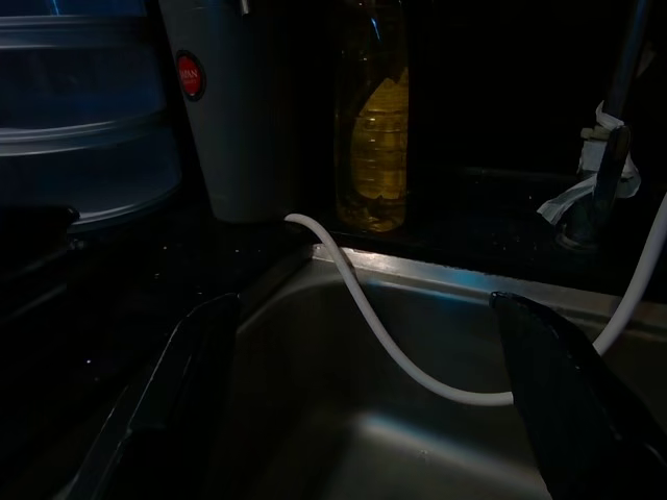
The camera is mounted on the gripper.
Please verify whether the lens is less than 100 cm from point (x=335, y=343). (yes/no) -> Yes.
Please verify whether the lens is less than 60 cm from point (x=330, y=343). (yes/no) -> Yes.
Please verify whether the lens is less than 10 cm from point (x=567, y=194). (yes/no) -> No.
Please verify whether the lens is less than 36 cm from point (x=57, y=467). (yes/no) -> Yes.
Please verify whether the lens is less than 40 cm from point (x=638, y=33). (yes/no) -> Yes.
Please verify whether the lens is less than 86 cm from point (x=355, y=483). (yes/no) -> Yes.
